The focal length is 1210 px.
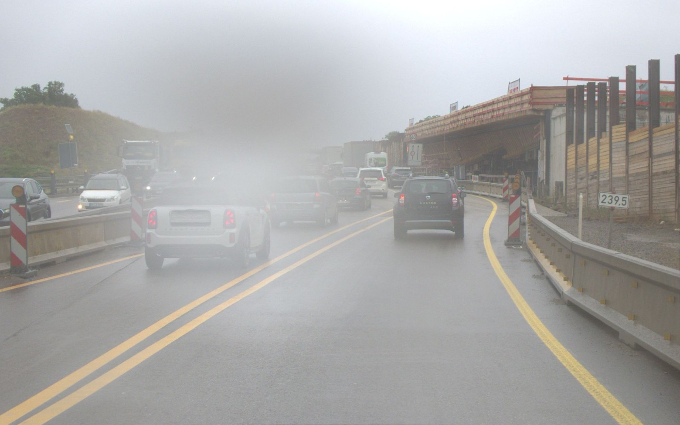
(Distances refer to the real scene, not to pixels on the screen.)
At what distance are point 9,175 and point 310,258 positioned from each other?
21.1 ft

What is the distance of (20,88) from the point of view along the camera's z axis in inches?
781

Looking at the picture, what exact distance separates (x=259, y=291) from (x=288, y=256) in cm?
737

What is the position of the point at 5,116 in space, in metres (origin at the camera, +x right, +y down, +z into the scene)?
(-5.43, -1.49, 19.84)

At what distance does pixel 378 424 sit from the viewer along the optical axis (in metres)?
7.88

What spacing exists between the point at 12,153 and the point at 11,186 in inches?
21.4

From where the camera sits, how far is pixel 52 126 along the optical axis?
2005 cm

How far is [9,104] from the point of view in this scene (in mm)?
19829

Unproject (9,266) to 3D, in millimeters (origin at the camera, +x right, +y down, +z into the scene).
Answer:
(-5371, 956, 19862)

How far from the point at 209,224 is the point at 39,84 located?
3623mm

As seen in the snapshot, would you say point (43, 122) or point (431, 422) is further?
point (43, 122)

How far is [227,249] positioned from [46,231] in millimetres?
2998

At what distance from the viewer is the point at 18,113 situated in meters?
19.9

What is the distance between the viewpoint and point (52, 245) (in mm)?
20155

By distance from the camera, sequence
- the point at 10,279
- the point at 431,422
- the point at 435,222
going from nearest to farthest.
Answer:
the point at 431,422 < the point at 10,279 < the point at 435,222

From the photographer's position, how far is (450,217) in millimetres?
29261

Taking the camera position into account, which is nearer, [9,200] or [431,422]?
[431,422]

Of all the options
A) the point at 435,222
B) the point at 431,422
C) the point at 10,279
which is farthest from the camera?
the point at 435,222

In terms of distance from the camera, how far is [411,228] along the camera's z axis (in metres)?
30.3

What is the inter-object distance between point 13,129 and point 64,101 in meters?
0.94

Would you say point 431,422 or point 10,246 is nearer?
point 431,422

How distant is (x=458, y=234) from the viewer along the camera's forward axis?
1146 inches

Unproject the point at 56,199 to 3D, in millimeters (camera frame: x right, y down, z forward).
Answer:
(-4724, -146, 20407)
